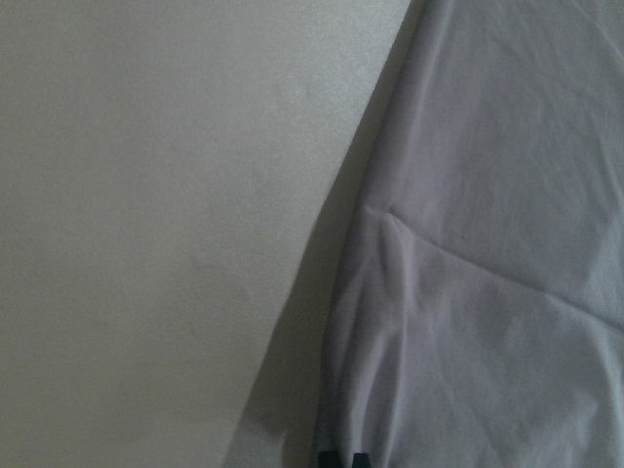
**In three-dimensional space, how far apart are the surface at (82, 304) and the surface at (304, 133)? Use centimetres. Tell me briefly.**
About 9.9 cm apart.

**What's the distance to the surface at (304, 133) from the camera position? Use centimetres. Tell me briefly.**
The depth is 17.8 cm.

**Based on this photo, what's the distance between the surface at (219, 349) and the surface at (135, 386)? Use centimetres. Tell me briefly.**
Around 2.9 cm, point to point.

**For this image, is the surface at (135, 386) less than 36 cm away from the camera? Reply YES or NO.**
YES

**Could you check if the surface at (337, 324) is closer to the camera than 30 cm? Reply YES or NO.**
YES

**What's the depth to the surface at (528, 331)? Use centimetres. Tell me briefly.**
It's 23.7 cm away.

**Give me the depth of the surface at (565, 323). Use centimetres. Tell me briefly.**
Close to 25.1 cm.

